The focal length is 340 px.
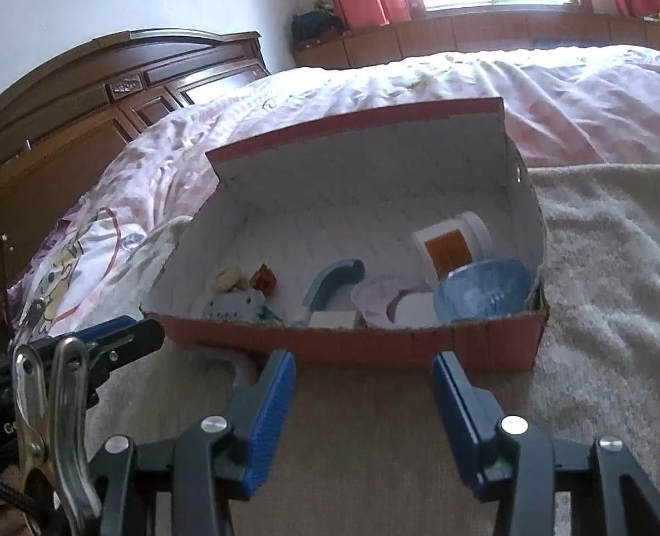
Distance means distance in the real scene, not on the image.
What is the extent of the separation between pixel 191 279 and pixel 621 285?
13.57 inches

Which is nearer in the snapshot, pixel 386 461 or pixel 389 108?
pixel 386 461

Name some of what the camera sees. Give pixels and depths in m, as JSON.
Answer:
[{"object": "beige towel", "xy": [654, 281], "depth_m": 0.145}, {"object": "blue bowl", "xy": [484, 289], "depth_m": 0.163}, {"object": "orange label", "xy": [451, 247], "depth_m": 0.185}, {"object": "dark wooden headboard", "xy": [114, 92], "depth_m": 0.979}]

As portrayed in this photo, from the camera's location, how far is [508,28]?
62.01 inches

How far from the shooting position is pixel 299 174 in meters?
0.308

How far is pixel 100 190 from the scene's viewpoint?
0.613 metres

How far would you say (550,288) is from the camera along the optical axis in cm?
18.3

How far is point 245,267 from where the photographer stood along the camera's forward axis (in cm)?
30.7

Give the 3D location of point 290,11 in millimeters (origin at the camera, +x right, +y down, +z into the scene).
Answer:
(-361, -1999, 2098)

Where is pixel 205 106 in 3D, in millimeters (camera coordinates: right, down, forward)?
(-349, -438, 814)

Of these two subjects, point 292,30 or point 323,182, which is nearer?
point 323,182

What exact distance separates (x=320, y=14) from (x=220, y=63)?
108.1 cm

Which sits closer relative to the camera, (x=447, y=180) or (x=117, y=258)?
(x=447, y=180)

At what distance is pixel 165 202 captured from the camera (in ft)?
1.999

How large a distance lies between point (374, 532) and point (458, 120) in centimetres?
26.8

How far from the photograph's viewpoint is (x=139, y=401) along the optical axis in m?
0.242

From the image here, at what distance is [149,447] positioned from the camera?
7.2cm

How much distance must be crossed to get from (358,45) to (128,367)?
2421mm
